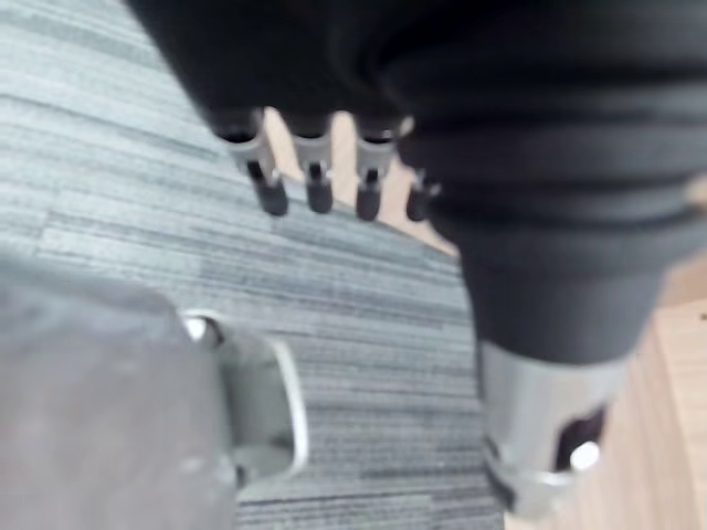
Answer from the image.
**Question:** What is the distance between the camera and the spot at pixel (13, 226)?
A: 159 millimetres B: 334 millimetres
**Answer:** B

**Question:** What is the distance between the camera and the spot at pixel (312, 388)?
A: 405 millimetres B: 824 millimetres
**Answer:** A

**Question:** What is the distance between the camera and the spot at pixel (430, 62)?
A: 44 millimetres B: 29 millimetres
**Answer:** A

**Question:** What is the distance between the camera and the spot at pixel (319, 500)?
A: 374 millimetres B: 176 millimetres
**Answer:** A

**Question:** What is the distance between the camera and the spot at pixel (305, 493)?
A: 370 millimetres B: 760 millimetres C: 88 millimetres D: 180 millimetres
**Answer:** A

